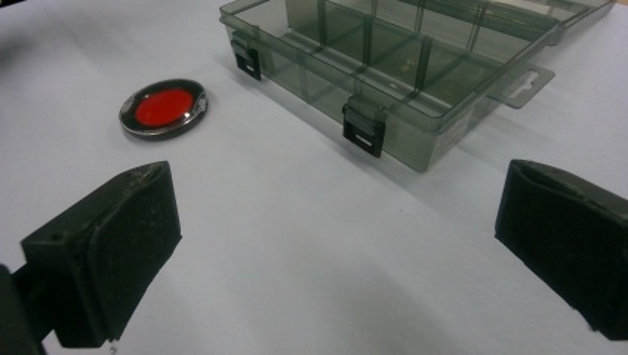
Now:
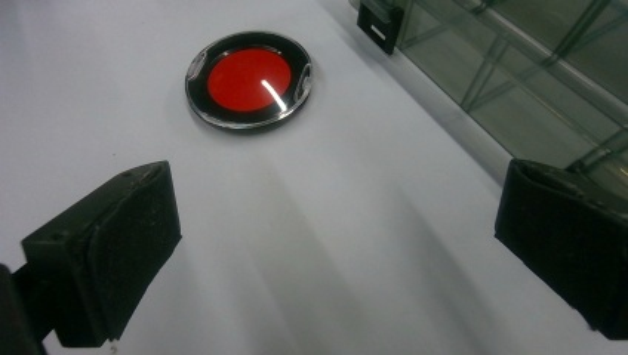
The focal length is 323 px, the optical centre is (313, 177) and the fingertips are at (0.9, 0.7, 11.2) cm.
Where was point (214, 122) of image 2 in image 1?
[140, 133]
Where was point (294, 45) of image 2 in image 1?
[193, 83]
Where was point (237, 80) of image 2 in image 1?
[156, 109]
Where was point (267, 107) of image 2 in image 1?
[176, 119]
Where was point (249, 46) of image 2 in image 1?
[163, 89]
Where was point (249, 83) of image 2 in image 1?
[164, 109]
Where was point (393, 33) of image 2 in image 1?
[255, 64]
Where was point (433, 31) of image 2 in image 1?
[288, 65]
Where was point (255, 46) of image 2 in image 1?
[167, 88]
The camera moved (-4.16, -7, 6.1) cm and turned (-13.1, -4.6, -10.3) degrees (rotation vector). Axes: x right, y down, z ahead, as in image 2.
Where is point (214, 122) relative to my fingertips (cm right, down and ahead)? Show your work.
In image 1: (140, 133)
Lens distortion: small
With the camera's turn undone = (140, 133) rotated by (13.1, 4.6, 10.3) degrees = (179, 28)
Parallax in y = 28 - 122 = -94 px
Pixels from centre = 28 - 177 = -149 px
Depth = (focal length * move down - pixels from centre * move ahead) / parallax = (323 * (-7) - (-149) * 6.1) / (-94) = (-2261 - (-908.9)) / (-94) = -1352.1 / (-94) = 14.4 cm
Right of the camera = (x - centre x) * depth / focal length = (214 - 313) * 14.4 / 323 = -4.4 cm
Down from the camera = (y - centre y) * depth / focal length = (122 - 177) * 14.4 / 323 = -2.5 cm
Offset = (right, down, depth) - fingertips = (-4.4, -2.5, 14.4) - (0.9, 0.7, 11.2) = (-5.3, -3.2, 3.2) cm
Between the fingers? no
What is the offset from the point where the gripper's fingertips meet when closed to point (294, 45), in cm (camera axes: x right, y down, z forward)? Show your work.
In image 1: (193, 83)
Lens distortion: small
With the camera's turn undone = (193, 83) rotated by (13.1, 4.6, 10.3) degrees = (238, -21)
Parallax in y = -21 - 45 = -66 px
Pixels from centre = -21 - 177 = -198 px
Depth = (focal length * move down - pixels from centre * move ahead) / parallax = (323 * (-7) - (-198) * 6.1) / (-66) = (-2261 - (-1207.8)) / (-66) = -1053.2 / (-66) = 16.0 cm
Right of the camera = (x - centre x) * depth / focal length = (294 - 313) * 16.0 / 323 = -0.9 cm
Down from the camera = (y - centre y) * depth / focal length = (45 - 177) * 16.0 / 323 = -6.5 cm
Offset = (right, down, depth) - fingertips = (-0.9, -6.5, 16.0) - (0.9, 0.7, 11.2) = (-1.8, -7.2, 4.8) cm
Between the fingers? no
